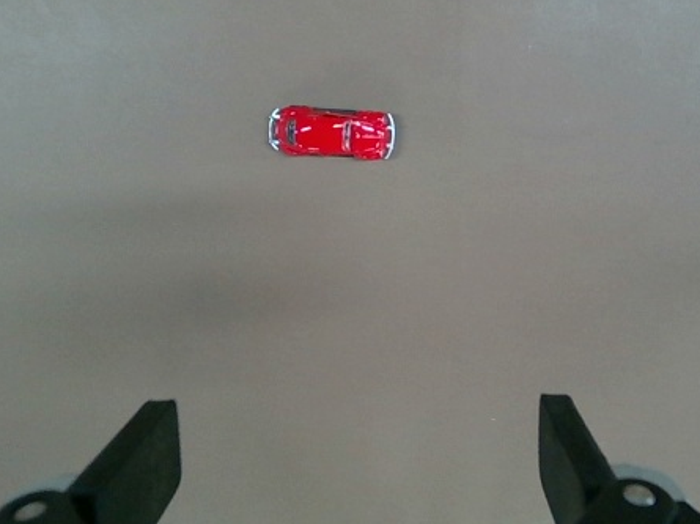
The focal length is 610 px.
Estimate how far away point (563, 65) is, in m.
0.572
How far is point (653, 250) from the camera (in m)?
0.601
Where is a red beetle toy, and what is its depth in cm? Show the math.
Position in the image: (332, 131)
Opposite edges: (268, 128), (395, 136)
Size in the image = sqrt((395 - 268)^2 + (136 - 128)^2) = 127 px
True size ≈ 12.1 cm
Distance = focal length * true size / size in the image = 610 * 12.1 / 127 = 58.1 cm
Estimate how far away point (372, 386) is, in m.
0.626
